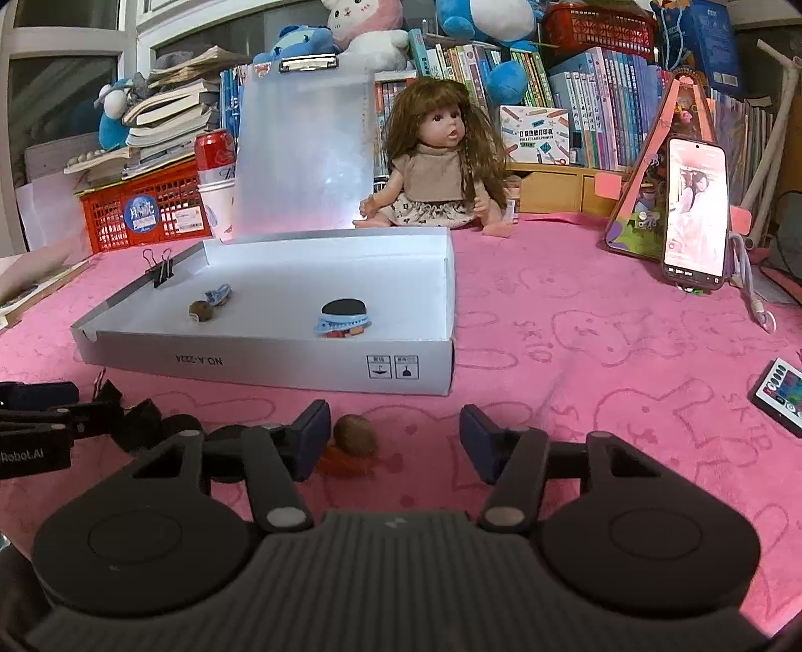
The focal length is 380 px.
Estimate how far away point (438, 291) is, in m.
0.316
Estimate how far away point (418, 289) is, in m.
0.323
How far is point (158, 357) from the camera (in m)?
0.215
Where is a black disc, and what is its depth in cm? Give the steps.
Position in the image: (344, 306)
Edges: (323, 307), (365, 307)
Span in the image = 365 - 323 = 42 px
True span ~ 3.3 cm
Distance from the camera = focal length * true span / span in the image = 380 * 3.3 / 42 = 29.9 cm
